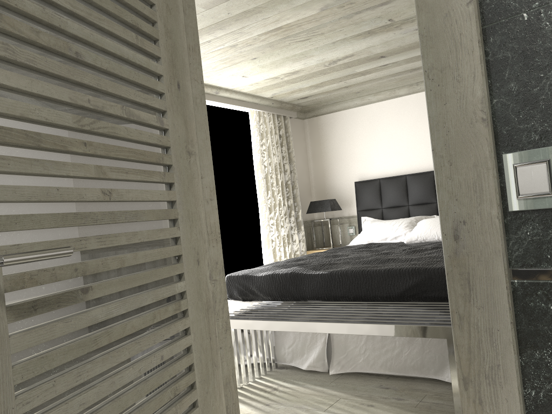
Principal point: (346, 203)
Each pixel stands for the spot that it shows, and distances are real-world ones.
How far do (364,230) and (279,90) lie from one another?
207cm

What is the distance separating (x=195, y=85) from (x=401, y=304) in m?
2.01

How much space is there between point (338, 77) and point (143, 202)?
4.25 metres

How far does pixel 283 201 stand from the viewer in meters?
6.46

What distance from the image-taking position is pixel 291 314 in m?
3.35

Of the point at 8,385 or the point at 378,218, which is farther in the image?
the point at 378,218

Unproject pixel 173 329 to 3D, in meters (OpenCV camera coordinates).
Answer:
(-0.59, 0.43, 1.60)

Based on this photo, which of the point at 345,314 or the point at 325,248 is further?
the point at 325,248

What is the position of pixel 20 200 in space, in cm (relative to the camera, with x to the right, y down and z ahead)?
(-74, -1, 107)

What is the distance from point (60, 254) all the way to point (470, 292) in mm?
938

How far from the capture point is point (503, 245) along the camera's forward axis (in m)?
1.05

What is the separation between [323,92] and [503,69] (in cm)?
524

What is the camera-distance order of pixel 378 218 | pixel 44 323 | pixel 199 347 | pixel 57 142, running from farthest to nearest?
pixel 378 218 → pixel 199 347 → pixel 57 142 → pixel 44 323

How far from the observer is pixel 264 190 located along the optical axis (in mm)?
6104

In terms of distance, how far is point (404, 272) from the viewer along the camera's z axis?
11.0 feet

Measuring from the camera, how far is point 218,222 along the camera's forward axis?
1.99m

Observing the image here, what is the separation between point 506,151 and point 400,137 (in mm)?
5483

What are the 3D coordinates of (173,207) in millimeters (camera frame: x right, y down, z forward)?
(-630, 16, 1716)

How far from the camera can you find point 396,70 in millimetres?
5491

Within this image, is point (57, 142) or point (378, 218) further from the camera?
point (378, 218)

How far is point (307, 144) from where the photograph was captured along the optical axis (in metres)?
7.25

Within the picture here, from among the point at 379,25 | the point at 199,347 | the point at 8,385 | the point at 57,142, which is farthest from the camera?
the point at 379,25

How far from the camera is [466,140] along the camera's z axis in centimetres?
109
